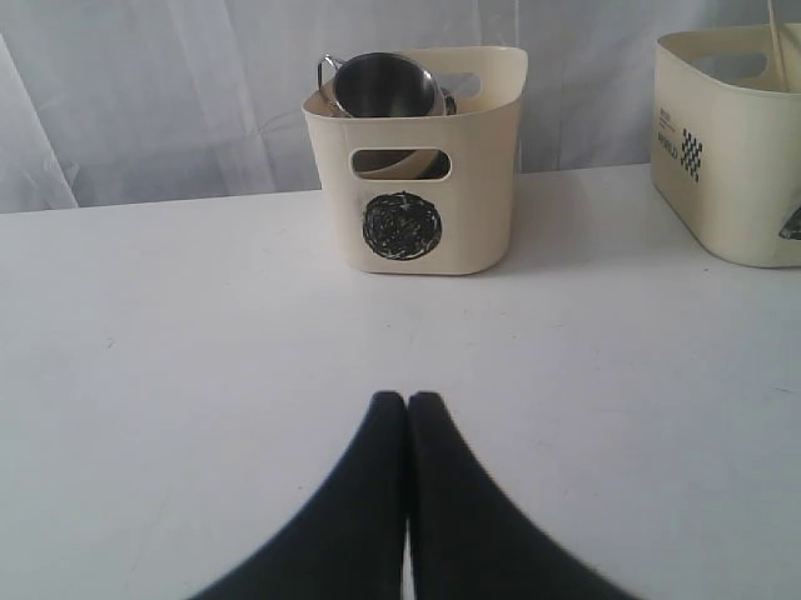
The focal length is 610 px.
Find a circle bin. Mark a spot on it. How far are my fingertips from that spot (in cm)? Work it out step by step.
Where the fingertips would meet: pixel (406, 436), depth ≈ 12.0 cm
Circle bin: pixel (446, 225), depth ≈ 49.2 cm
Forward = object depth - fingertip depth = 49.2 - 12.0 = 37.2 cm
Right of the fingertips ≈ 3.7 cm
Down from the fingertips ≈ -7.0 cm
Distance = √(forward² + right² + down²) = √(37.2² + 3.7² + (-7.0)²) = 38.0 cm
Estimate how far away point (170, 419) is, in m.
0.402
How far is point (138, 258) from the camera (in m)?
0.617
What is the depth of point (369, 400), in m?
0.399
